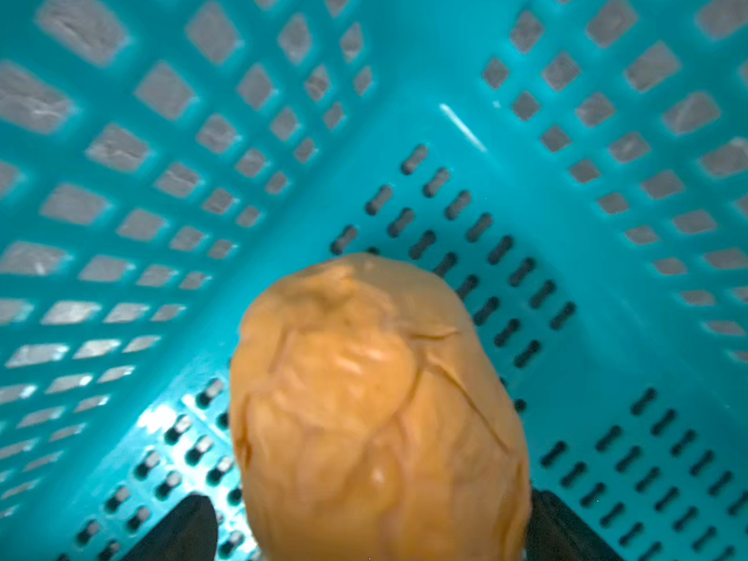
Gripper-to-wrinkled orange-brown potato alignment offset, please.
2 mm to the right; 32 mm up

Before grasping the teal basket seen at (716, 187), what lateral and vertical alignment move is needed?
76 mm to the right; 69 mm up

Project the fingertip-to-teal basket vector onto the approach axis: how long is it?
24 mm

